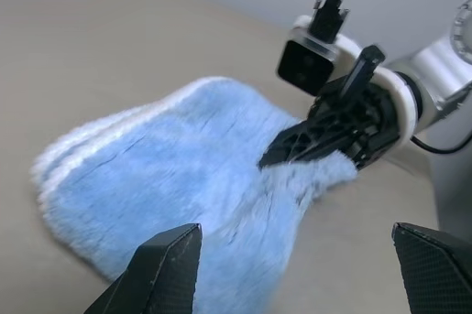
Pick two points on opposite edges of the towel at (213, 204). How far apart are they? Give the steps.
Actual size ≈ 13.8 cm
Opposite edges: (87, 123), (289, 254)
Size in pixels = √((289 − 87)² + (254 − 123)²) = 241 px
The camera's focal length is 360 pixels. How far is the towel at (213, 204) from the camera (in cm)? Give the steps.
Depth = focal length × actual size ÷ size in pixels = 360 × 13.8 ÷ 241 = 20.6 cm
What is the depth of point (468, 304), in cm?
6.7
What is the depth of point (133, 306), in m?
0.06
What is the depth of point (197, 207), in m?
0.19
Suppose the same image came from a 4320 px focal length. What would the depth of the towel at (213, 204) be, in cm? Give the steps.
Depth = focal length × actual size ÷ size in pixels = 4320 × 13.8 ÷ 241 = 247.4 cm
